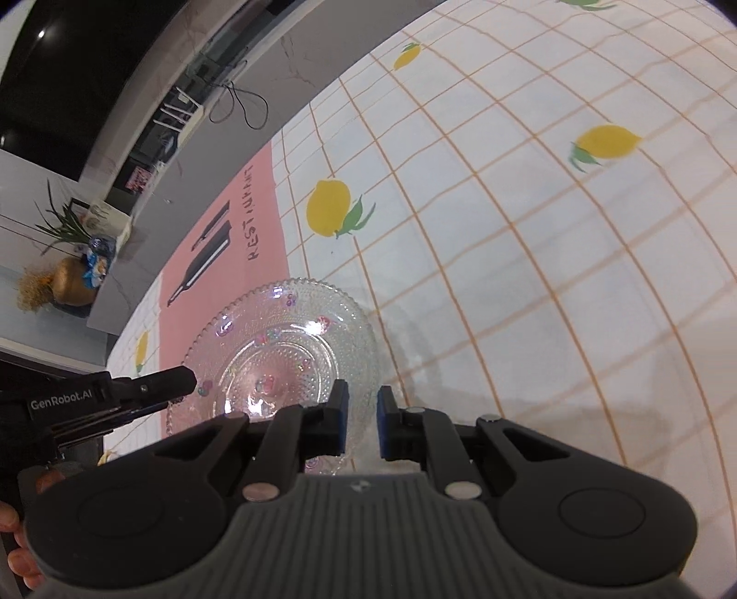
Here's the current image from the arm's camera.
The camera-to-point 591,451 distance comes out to 127 mm.
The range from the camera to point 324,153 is 315 mm.
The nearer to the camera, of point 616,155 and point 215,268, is point 616,155.
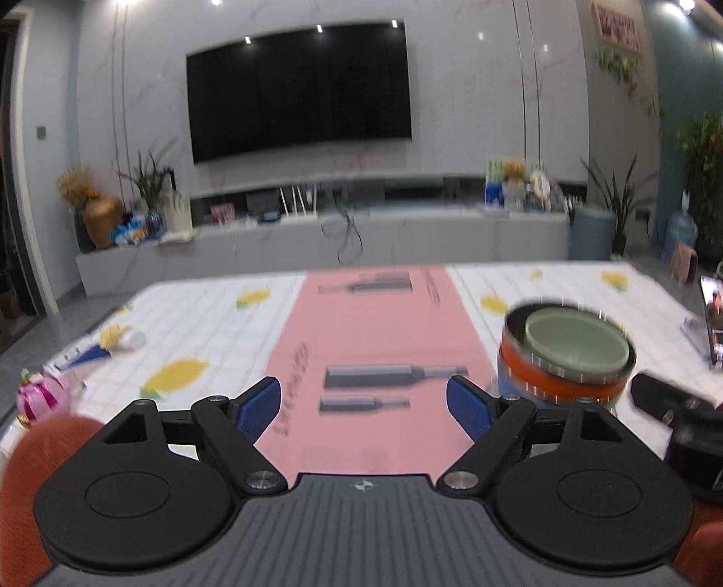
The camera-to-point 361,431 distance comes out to 333 mm.
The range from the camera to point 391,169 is 1779 mm.
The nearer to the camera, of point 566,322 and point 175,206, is point 566,322.
